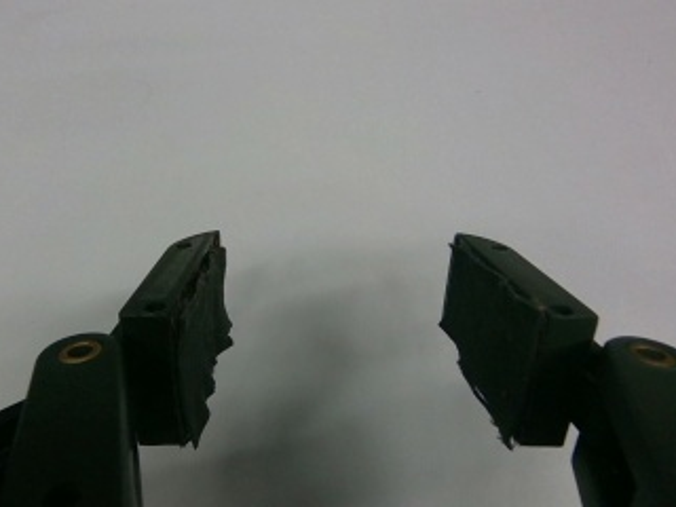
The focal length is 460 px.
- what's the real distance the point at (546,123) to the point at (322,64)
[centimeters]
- Close to 9.5 centimeters.
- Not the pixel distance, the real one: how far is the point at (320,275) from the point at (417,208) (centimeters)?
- Roughly 4.4 centimeters in a straight line.
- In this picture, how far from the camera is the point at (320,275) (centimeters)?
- Somewhere near 14.5 centimeters.
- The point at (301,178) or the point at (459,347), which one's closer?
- It's the point at (459,347).
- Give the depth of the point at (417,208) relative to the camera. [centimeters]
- Roughly 16.3 centimeters from the viewpoint.
